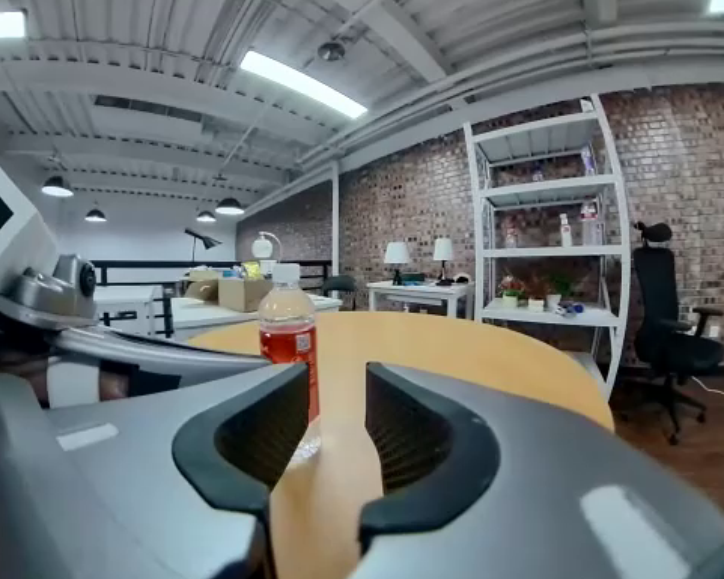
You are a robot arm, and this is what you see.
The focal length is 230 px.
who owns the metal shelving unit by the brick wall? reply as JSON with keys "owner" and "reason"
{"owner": null, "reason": "can't tell who owns it from a photo"}
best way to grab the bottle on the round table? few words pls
Around its body, gently, keeping it upright
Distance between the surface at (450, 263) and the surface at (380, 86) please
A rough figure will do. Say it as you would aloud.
two hundred nineteen centimetres
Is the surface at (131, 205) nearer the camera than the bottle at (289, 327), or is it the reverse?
the bottle at (289, 327)
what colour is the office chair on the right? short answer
Black
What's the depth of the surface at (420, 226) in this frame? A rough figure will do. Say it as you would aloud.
two hundred forty-six centimetres
